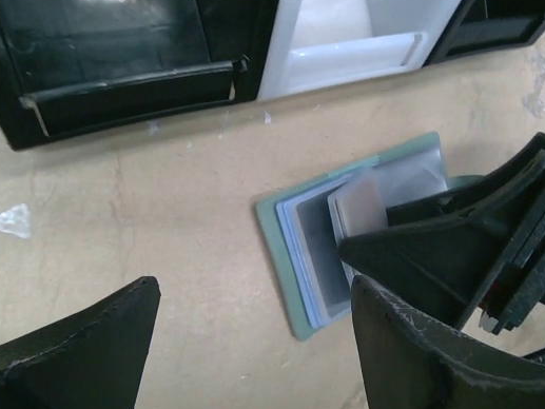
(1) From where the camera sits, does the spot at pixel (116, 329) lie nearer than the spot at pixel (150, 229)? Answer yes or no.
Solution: Yes.
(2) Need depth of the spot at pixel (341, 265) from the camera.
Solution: 0.289 metres.
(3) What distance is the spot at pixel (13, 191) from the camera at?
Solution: 0.204 metres.
